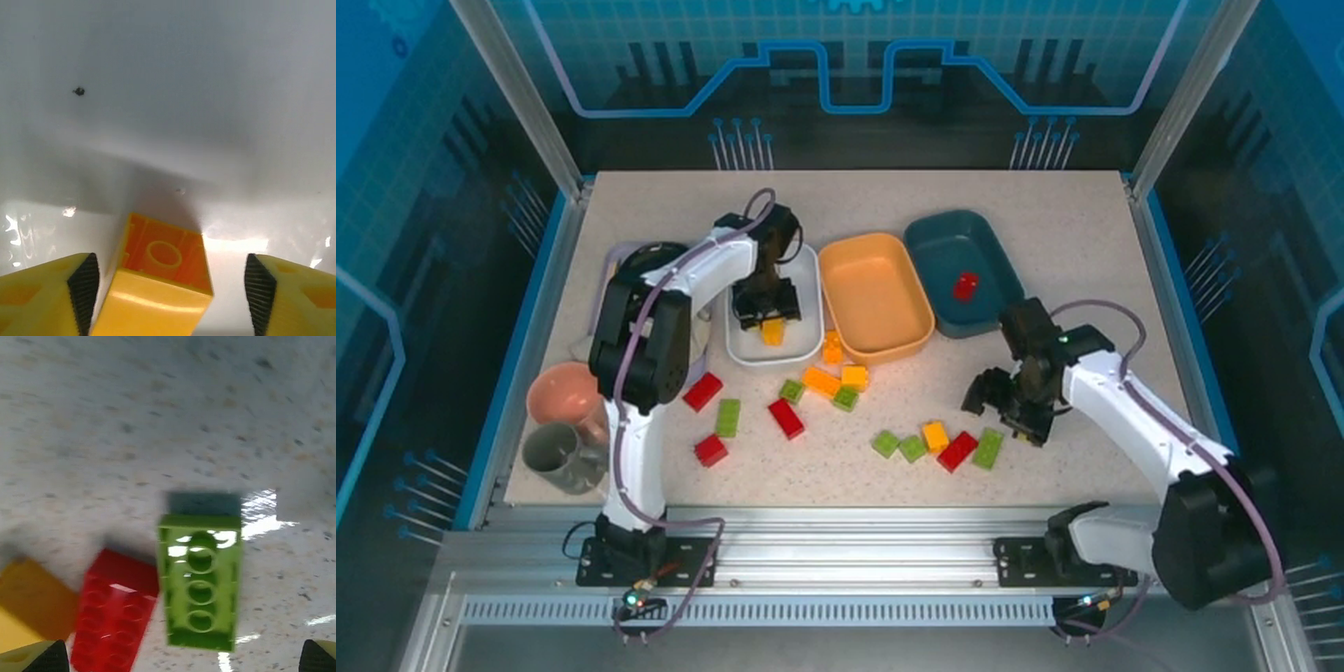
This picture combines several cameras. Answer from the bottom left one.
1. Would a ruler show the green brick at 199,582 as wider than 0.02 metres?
yes
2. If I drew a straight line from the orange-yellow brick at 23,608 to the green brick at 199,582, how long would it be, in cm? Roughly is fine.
Just about 8 centimetres.
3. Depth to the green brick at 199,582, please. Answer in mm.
Looks like 136 millimetres.
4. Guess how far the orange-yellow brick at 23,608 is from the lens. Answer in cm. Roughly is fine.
The orange-yellow brick at 23,608 sits about 14 centimetres away.
